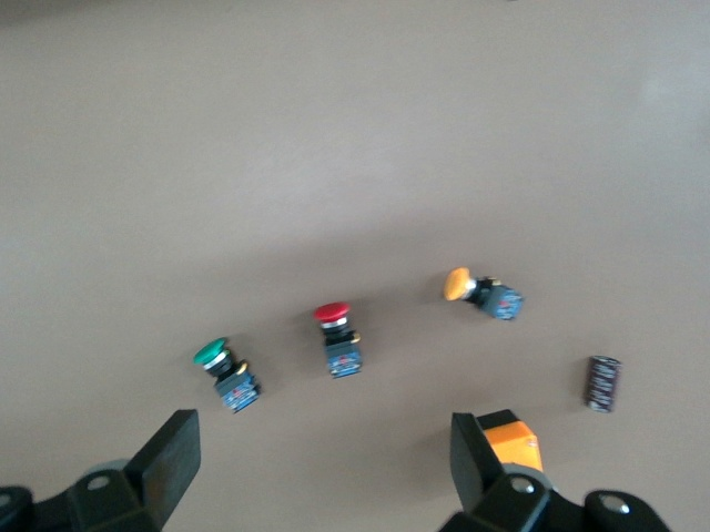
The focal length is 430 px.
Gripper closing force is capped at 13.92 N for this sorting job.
Checking: how far is the dark cylinder seen at (602, 385) from pixel (120, 85)?
Answer:
Around 63.9 centimeters
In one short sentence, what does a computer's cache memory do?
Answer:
It keeps frequently used data close to the processor so it can be reached faster.
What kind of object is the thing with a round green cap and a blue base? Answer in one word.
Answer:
Button
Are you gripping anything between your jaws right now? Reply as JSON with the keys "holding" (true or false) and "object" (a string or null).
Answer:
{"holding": false, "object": null}
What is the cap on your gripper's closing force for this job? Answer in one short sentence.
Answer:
The closing force is capped at 13.92 N.
Figure out whether pixel (399, 500) or pixel (91, 239) is nearer the camera.
Answer:
Pixel (91, 239)
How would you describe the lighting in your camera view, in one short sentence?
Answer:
The lighting is soft, with faint shadows and a mild sheen on the pale surface.
